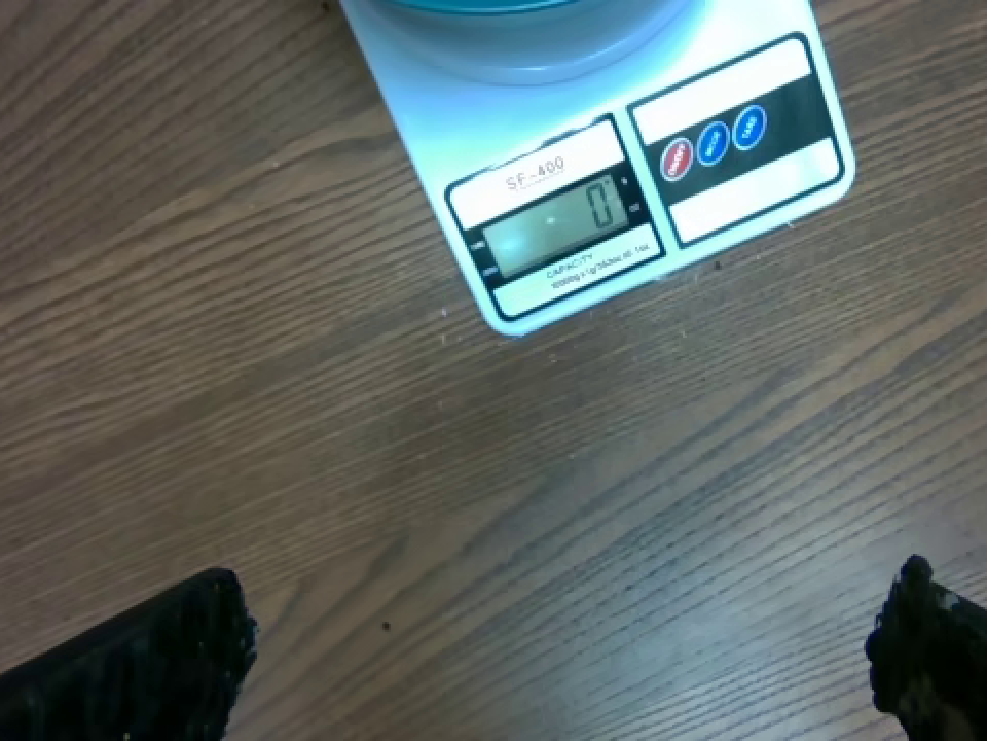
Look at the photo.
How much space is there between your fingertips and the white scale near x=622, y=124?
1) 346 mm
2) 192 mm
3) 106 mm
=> 2) 192 mm
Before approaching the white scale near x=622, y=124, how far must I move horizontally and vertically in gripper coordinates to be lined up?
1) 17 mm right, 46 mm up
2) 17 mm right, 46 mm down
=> 1) 17 mm right, 46 mm up
